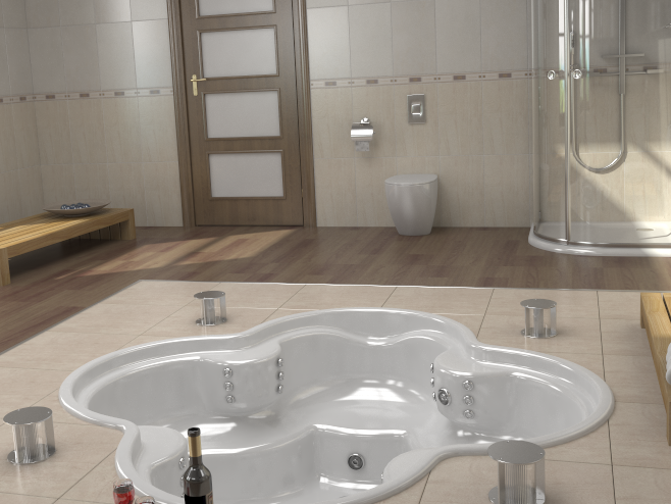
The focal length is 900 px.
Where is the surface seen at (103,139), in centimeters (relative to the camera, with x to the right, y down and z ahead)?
(-181, -88, 693)

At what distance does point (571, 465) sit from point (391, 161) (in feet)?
13.0

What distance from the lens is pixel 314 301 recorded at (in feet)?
15.0

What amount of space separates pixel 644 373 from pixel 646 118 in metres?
2.18

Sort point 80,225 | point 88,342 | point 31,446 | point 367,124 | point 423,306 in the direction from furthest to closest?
point 367,124 > point 80,225 > point 423,306 > point 88,342 > point 31,446

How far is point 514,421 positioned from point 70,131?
466 centimetres

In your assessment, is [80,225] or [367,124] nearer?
[80,225]

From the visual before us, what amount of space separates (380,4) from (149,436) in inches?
157

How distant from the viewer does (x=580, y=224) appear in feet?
17.5

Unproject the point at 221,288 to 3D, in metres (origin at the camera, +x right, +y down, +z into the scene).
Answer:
(-0.62, 0.20, 4.93)

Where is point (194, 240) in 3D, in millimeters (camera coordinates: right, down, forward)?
(-996, -83, 6340)

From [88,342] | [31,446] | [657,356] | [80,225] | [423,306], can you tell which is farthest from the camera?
[80,225]

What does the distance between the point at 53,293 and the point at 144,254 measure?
1.02 metres

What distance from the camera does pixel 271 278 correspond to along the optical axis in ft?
16.8

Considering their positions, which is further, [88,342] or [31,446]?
[88,342]

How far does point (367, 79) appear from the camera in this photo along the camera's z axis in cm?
632

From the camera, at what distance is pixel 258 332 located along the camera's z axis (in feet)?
13.3

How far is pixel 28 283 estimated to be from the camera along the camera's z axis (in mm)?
5246

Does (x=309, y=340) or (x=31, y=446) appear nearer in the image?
(x=31, y=446)

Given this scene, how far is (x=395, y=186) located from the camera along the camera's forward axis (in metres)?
5.92

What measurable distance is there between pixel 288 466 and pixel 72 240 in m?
3.31

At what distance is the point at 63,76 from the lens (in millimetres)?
6908

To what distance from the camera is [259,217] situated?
676 cm
